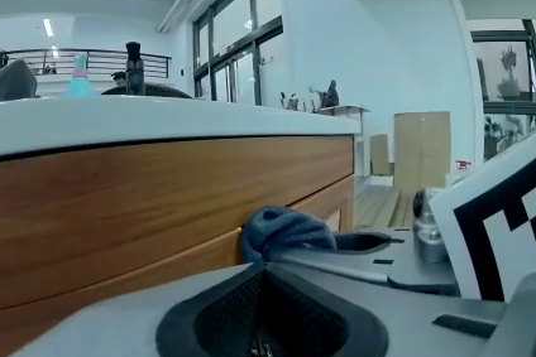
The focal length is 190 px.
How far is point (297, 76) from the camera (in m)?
2.625
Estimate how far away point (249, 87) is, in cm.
369.2
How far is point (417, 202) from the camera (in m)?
0.107
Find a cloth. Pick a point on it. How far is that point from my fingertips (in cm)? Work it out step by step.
Where the fingertips would meet: at (275, 257), depth ~ 11.0 cm
Cloth: at (276, 227), depth ~ 14.4 cm
Ahead = object depth - fingertip depth = 14.4 - 11.0 = 3.4 cm
Right of the fingertips ~ 0.3 cm
Down from the fingertips ~ -0.9 cm
Distance = sqrt(ahead**2 + right**2 + down**2) = sqrt(3.4**2 + 0.3**2 + (-0.9)**2) = 3.5 cm
